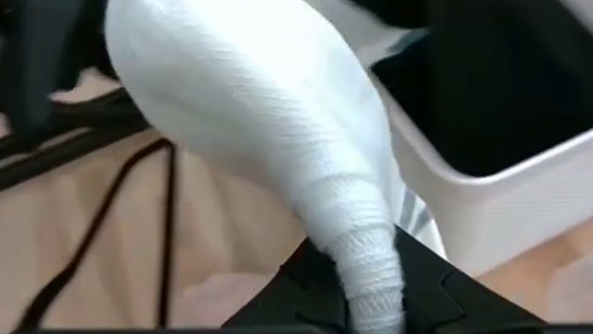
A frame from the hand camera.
Give me the range from the camera to the spot at pixel (282, 73). I need it in m. Just the number.
=> 0.092
Given 1 metre, is the spot at pixel (242, 271) nearer the camera than that?
=> yes
So how far is the spot at pixel (242, 271) from the spot at pixel (292, 44)? I need it in m. Just the number.
=> 0.392
Along the viewing direction, how far away is the spot at pixel (86, 281)? I need it in m. Just the number.
=> 0.490
What's the z-distance of the spot at pixel (292, 44) from the camera? I need it in m. Just the number.
=> 0.097
